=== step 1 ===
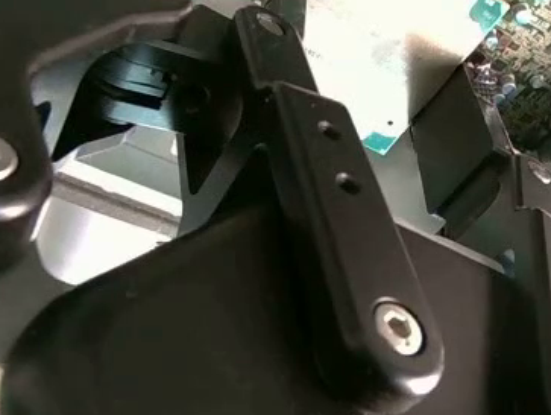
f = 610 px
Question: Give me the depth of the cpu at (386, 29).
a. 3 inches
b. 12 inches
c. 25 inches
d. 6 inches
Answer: d

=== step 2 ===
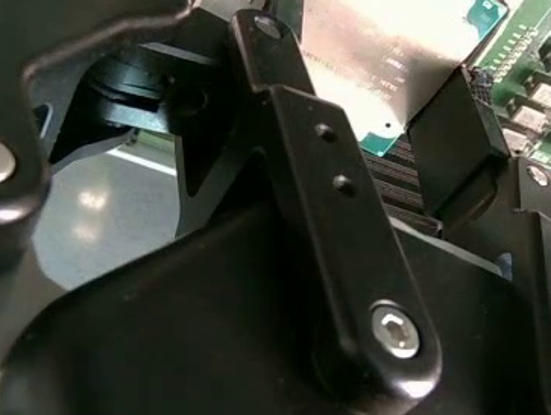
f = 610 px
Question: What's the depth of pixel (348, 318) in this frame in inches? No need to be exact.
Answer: 3 inches

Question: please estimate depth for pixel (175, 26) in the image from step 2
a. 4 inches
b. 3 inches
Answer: a

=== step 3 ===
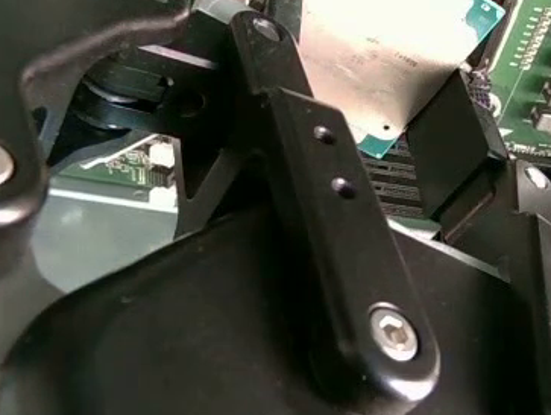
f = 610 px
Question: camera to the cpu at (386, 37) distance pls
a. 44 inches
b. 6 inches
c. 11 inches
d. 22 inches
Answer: b

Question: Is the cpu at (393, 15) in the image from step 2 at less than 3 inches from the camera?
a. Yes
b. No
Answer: b

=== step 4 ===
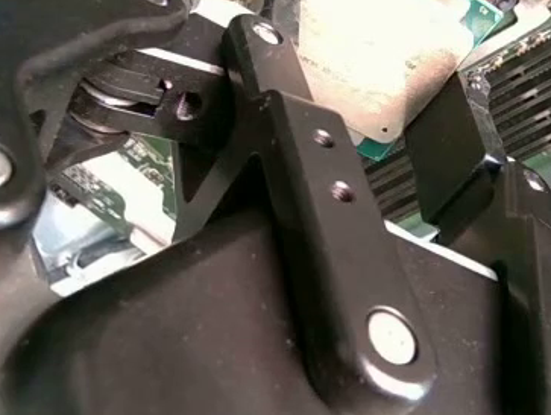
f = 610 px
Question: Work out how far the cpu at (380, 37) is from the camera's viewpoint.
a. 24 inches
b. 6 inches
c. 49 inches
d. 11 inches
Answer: b

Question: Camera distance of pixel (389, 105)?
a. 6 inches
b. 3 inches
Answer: a

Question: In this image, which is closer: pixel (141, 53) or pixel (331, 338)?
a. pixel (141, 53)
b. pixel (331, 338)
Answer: b

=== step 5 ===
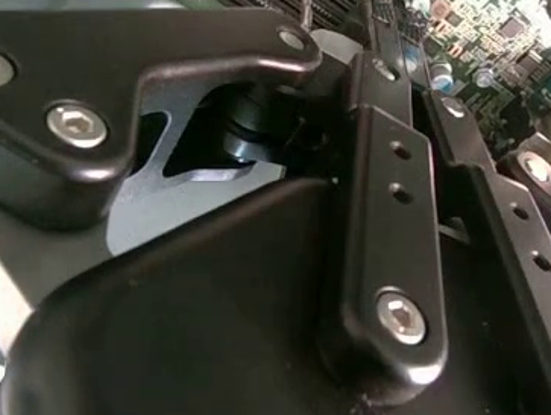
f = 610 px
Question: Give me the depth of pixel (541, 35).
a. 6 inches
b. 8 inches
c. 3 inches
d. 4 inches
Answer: b

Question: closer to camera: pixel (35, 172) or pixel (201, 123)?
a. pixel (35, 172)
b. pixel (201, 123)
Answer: a

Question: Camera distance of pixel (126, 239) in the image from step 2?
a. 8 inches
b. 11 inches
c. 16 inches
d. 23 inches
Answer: a

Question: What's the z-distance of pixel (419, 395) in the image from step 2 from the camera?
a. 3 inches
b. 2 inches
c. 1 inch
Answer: a

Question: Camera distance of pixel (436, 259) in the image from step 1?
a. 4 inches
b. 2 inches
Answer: a

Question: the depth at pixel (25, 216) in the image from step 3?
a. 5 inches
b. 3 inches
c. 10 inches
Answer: b

